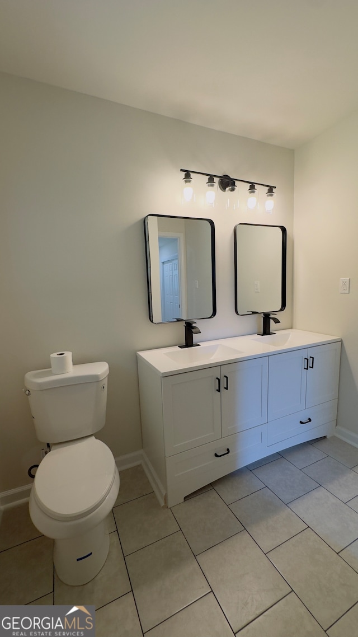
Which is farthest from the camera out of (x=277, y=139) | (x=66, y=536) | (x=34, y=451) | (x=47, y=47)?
(x=277, y=139)

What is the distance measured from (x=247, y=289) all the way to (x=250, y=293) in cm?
5

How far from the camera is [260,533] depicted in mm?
1338

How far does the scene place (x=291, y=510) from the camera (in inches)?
57.4

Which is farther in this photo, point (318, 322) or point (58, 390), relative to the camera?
point (318, 322)

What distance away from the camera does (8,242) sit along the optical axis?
4.71 ft

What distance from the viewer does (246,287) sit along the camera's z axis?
2.17 meters

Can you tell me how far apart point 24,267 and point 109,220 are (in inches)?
23.3

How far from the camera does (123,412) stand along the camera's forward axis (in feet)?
6.02

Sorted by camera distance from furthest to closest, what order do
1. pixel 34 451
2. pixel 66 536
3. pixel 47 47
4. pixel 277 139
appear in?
pixel 277 139
pixel 34 451
pixel 47 47
pixel 66 536

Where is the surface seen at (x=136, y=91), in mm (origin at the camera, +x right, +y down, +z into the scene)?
(-259, -1374, 1546)

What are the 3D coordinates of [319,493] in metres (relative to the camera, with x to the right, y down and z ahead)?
(0.86, 1.08, 1.57)

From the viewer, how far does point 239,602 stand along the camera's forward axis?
105 cm

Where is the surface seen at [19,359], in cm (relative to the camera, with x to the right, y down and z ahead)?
(-95, 24, 152)

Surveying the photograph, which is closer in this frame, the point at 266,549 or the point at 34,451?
the point at 266,549

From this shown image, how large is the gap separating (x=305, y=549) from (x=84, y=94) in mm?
2774

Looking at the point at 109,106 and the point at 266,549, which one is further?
the point at 109,106

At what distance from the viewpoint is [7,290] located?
146 cm

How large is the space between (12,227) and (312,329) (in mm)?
2382

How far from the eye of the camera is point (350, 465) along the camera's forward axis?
70.9 inches

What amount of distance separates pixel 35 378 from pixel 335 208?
2420 millimetres

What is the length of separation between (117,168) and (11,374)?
144cm

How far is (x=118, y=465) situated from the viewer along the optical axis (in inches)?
72.9
